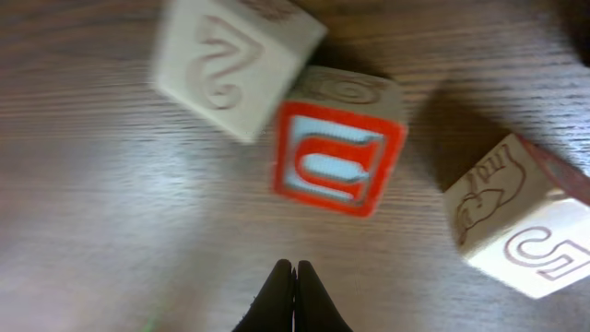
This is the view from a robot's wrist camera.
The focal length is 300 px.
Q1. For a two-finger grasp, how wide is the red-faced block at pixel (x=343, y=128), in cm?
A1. I'd say 3.0 centimetres.

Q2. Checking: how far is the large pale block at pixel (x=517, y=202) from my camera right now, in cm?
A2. Maybe 7.5 centimetres.

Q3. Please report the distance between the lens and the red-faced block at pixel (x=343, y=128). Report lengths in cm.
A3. Maybe 7.2 centimetres.

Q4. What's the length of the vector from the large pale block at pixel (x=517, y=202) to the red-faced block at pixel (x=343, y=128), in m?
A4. Close to 0.049 metres.

